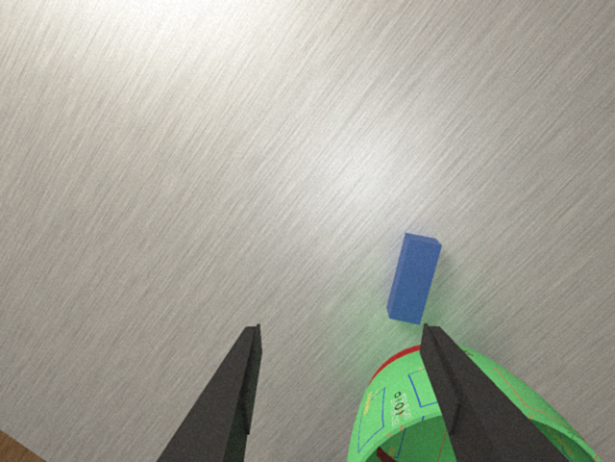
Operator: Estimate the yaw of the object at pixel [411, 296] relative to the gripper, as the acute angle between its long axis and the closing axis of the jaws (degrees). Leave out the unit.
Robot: 80
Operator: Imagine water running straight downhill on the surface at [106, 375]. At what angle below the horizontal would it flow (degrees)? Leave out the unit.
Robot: 0
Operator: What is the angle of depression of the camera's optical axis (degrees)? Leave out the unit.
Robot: 75
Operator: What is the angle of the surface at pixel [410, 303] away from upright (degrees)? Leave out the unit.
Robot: 90
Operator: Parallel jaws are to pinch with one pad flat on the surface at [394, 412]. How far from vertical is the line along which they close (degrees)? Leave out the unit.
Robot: 87
